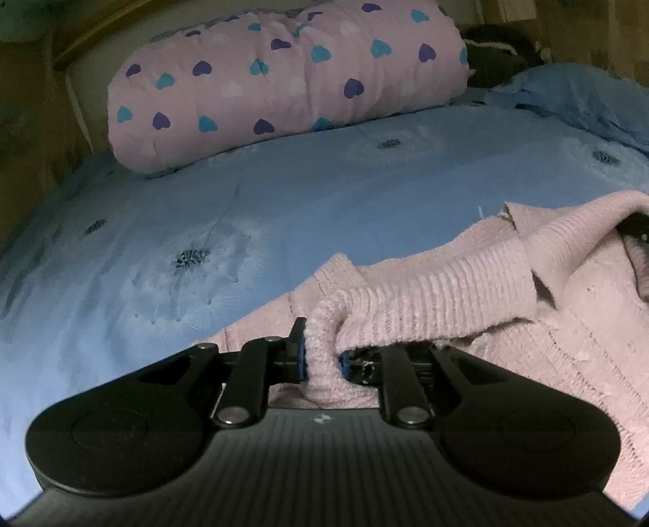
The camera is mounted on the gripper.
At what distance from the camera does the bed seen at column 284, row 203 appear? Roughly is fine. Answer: About 355mm.
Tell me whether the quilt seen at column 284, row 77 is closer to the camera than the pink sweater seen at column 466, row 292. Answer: No.
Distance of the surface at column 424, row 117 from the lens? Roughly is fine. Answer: Its depth is about 568mm.
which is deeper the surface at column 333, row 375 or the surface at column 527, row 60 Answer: The surface at column 527, row 60 is the farther one.
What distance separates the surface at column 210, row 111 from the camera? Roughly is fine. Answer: 541mm, roughly.
